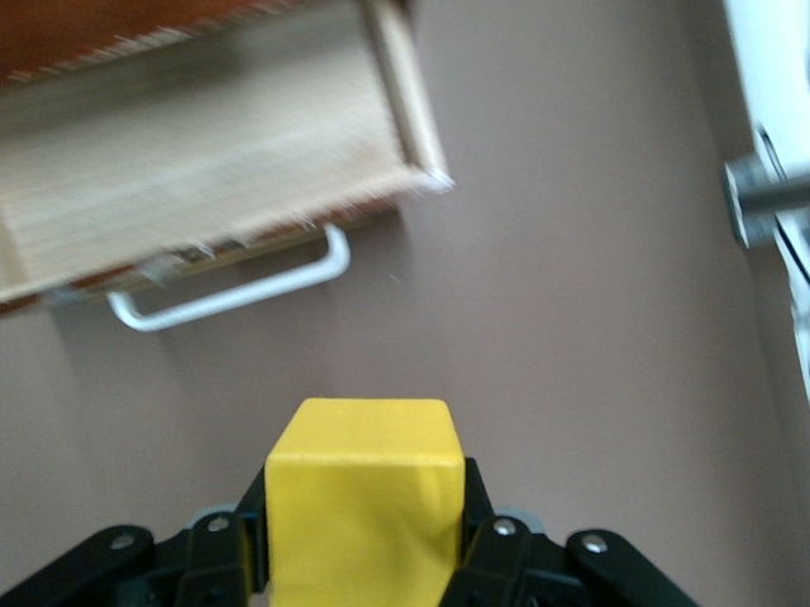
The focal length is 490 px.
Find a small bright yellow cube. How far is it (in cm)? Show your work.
Pixel: (363, 474)
Edges: (267, 502), (462, 502)
Span in the image = 462 − 267 = 195 px
True span ≈ 4.9 cm
Depth = focal length × true span ÷ span in the image = 490 × 4.9 ÷ 195 = 12.3 cm
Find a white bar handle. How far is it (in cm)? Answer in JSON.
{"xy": [333, 264], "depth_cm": 35.6}
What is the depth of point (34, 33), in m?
0.25
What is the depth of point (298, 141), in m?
0.36
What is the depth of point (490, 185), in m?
0.51
